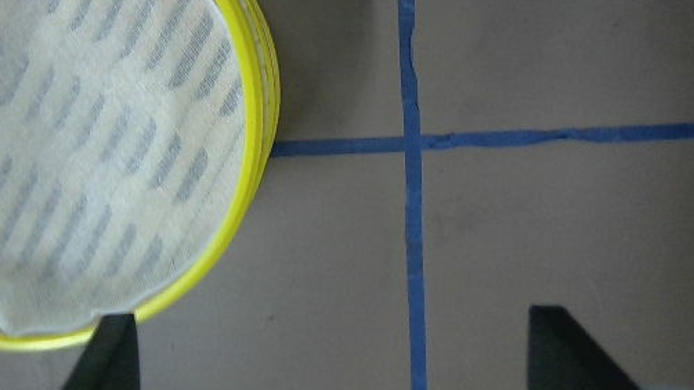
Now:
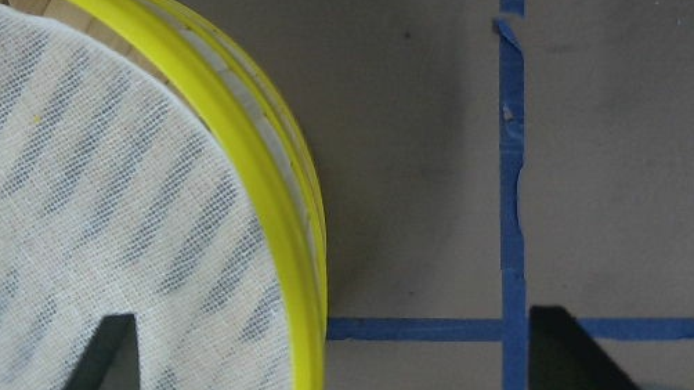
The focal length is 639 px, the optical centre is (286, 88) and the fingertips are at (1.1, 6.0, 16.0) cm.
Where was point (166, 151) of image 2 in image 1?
out of view
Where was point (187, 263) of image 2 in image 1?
[185, 68]
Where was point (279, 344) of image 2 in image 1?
[243, 116]
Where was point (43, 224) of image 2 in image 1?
[95, 47]
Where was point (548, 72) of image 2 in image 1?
out of view
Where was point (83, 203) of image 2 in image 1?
[119, 33]
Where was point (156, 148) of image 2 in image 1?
out of view
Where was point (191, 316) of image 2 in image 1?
[188, 100]
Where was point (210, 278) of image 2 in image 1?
[199, 77]
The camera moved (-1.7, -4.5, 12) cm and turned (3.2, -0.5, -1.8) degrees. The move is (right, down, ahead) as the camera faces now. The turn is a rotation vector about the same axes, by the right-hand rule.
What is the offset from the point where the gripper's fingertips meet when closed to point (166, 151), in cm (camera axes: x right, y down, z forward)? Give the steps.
In image 1: out of view, so can't triangulate
Estimated depth ≈ 17.8 cm
Right of the camera = (x − centre x) × depth ÷ focal length = (166 − 286) × 17.8 ÷ 639 = -3.3 cm
Down from the camera = (y − centre y) × depth ÷ focal length = (151 − 88) × 17.8 ÷ 639 = 1.8 cm
From the fingertips = (right, down, depth) − fingertips = (-3.3, 1.8, 17.8) − (1.1, 6.0, 16.0) = (-4.4, -4.2, 1.8) cm
Between the fingers? no
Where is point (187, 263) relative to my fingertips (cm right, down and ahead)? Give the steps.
In image 1: (185, 68)
Lens distortion: small
Corrected for the turn = (185, 68) rotated by (-3.2, 0.5, 1.8) degrees = (191, 101)
Parallax in y = 101 − 263 = -162 px
Pixels from centre = 101 − 88 = 13 px
Depth = (focal length × move down − pixels from centre × move ahead) ÷ parallax = (639 × (-4.5) − 13 × 12) ÷ (-162) = (-2875.5 − 156) ÷ (-162) = -3031.5 ÷ (-162) = 18.7 cm
Right of the camera = (x − centre x) × depth ÷ focal length = (187 − 286) × 18.7 ÷ 639 = -2.9 cm
Down from the camera = (y − centre y) × depth ÷ focal length = (263 − 88) × 18.7 ÷ 639 = 5.1 cm
From the fingertips = (right, down, depth) − fingertips = (-2.9, 5.1, 18.7) − (1.1, 6.0, 16.0) = (-4.0, -0.9, 2.7) cm
Between the fingers? no
